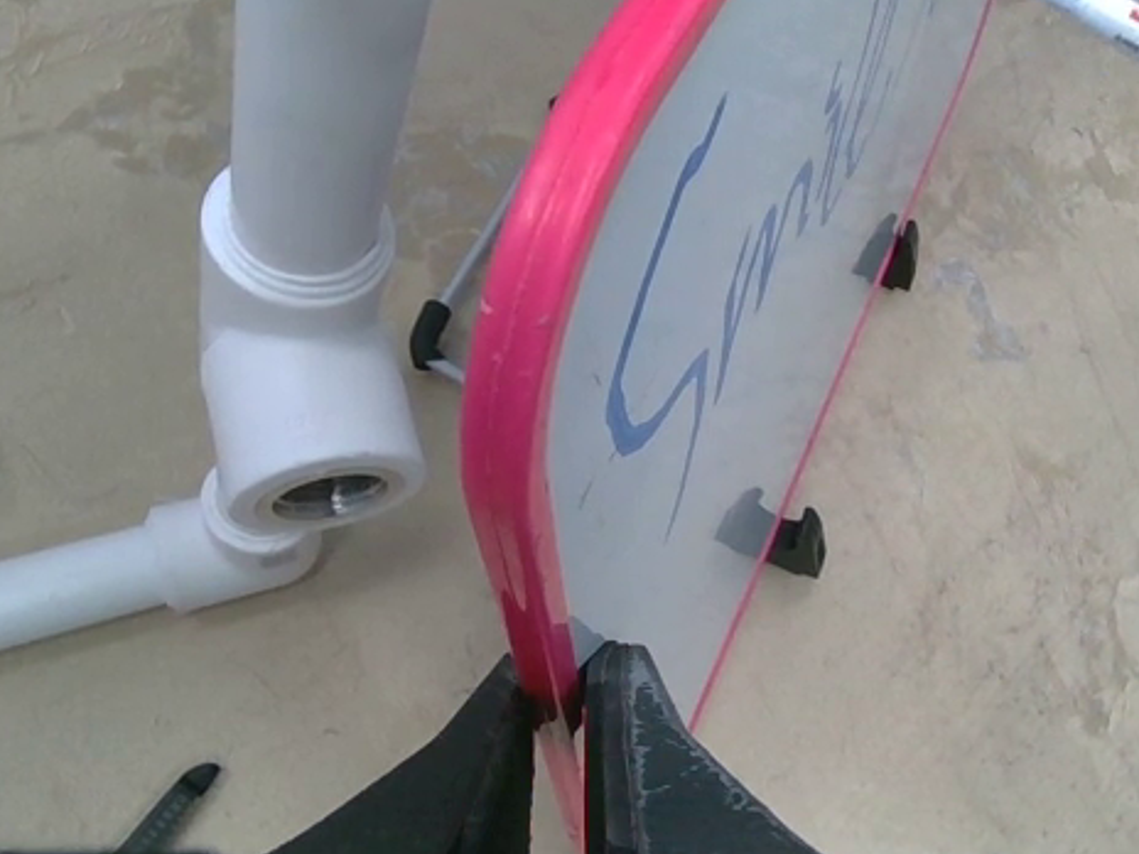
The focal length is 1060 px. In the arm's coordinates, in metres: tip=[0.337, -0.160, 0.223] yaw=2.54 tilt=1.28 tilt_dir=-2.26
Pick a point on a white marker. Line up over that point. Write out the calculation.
White marker: at (1105, 11)
Spot straight below the gripper: (578, 666)
Gap right in the image: about 0.117 m
Gap up in the image: about 0.157 m
Image right, in the arm's axes = (cos(yaw), sin(yaw)) = (cos(2.54), sin(2.54)) = (-0.824, 0.566)
Image up, in the arm's axes = (-sin(yaw), cos(yaw)) = (-0.566, -0.824)
Move = gap right * image right + gap up * image up = 0.117 * (-0.824, 0.566) + 0.157 * (-0.566, -0.824) = (-0.185, -0.063) m
Target = tip + move = (0.337, -0.160) + (-0.185, -0.063) = (0.152, -0.223) m
Length of the move = sqrt((-0.185)^2 + (-0.063)^2) = 0.195 m
Lined up to begin with (within 0.02 m)? 0.195 >= 0.02, so no
